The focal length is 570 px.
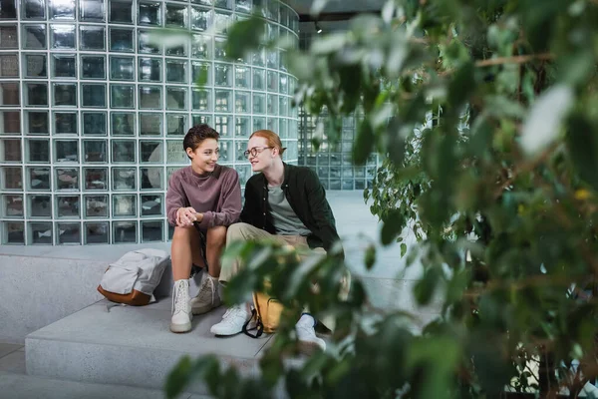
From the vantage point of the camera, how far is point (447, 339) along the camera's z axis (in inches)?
15.2

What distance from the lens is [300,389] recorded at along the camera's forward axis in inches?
22.6

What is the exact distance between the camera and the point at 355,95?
0.57 meters

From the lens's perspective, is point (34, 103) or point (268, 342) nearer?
point (268, 342)

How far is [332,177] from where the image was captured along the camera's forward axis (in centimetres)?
998

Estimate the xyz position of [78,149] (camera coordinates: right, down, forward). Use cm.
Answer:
(-148, -34, 382)

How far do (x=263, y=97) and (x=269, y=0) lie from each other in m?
0.75

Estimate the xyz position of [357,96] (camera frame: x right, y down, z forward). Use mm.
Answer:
(60, -105, 583)

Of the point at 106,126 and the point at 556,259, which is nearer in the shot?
the point at 556,259

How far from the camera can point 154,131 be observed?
400 cm

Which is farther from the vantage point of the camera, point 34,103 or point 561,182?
point 34,103

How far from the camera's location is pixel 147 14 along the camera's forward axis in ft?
12.9

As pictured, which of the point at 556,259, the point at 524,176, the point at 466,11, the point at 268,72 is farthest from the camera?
the point at 268,72

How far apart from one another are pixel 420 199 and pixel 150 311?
2373mm

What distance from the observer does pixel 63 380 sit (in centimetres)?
241

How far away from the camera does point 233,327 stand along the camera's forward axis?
7.93 feet

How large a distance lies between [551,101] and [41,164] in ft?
13.0

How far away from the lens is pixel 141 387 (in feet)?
7.62

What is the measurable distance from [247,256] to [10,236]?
3825 mm

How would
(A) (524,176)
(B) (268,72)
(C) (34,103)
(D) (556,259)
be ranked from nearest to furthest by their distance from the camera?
(D) (556,259)
(A) (524,176)
(C) (34,103)
(B) (268,72)

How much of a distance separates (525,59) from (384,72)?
766 millimetres

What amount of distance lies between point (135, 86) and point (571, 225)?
3733mm

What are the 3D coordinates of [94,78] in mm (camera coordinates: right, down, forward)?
(-1370, -810, 3814)
